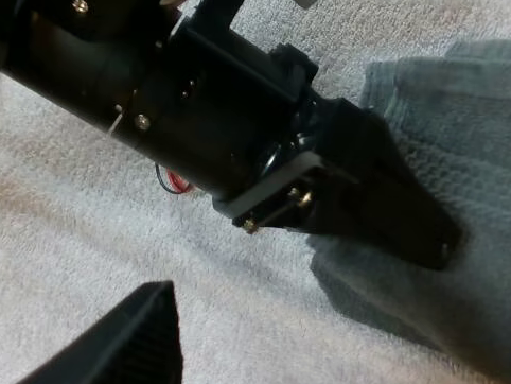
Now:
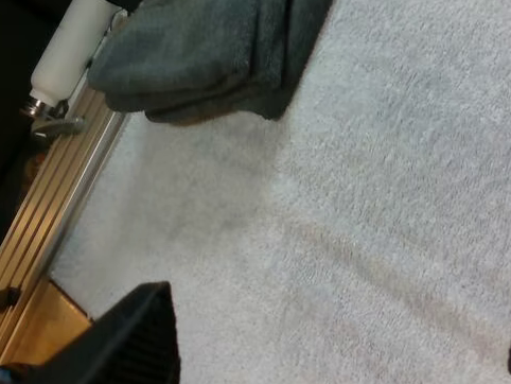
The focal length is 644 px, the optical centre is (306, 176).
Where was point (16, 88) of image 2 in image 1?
out of view
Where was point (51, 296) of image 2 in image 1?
out of view
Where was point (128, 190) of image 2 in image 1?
out of view
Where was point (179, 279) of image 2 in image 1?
out of view
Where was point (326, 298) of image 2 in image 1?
[49, 271]
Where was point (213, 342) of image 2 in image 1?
out of view
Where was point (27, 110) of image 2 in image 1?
out of view
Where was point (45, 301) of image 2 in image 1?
out of view
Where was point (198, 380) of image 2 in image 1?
out of view
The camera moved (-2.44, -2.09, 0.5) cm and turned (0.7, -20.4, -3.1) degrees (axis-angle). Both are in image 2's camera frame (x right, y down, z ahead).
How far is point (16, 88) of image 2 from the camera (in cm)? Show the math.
Same point in image 1: out of view, so can't triangulate
Depth by eye ≈ 112.6 cm
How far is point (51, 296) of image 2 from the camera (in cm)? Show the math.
Same point in image 1: out of view, so can't triangulate
Depth by eye ≈ 56.0 cm
